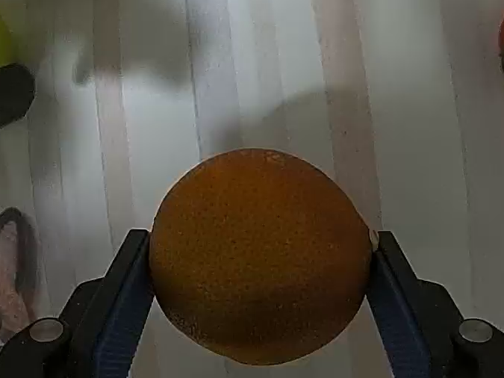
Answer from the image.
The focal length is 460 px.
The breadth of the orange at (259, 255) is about 5.0 centimetres.
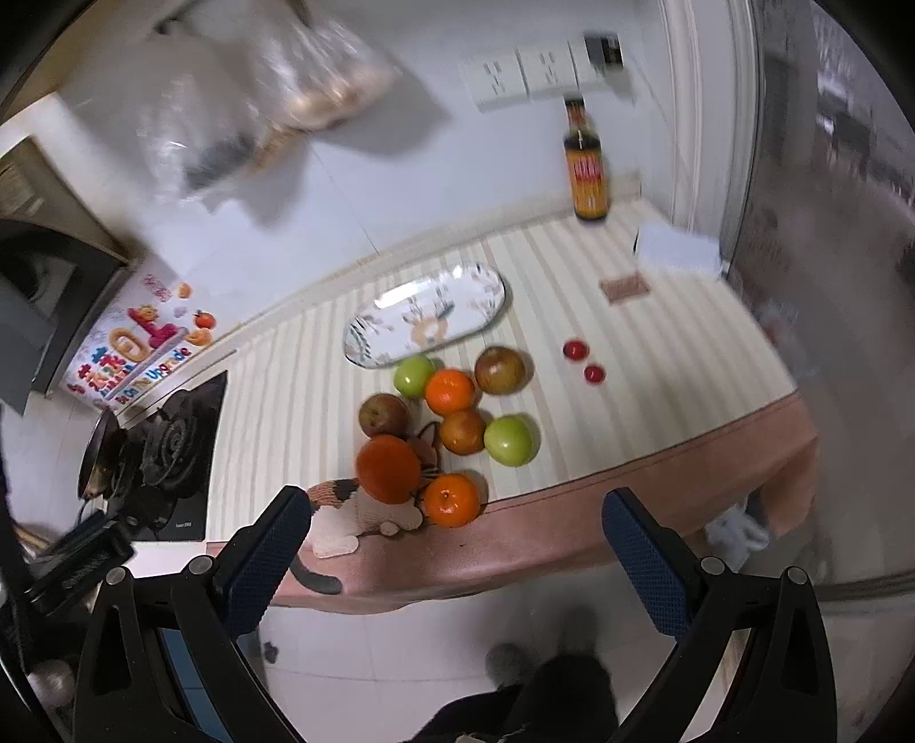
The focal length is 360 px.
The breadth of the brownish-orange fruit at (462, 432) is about 5.1 centimetres.
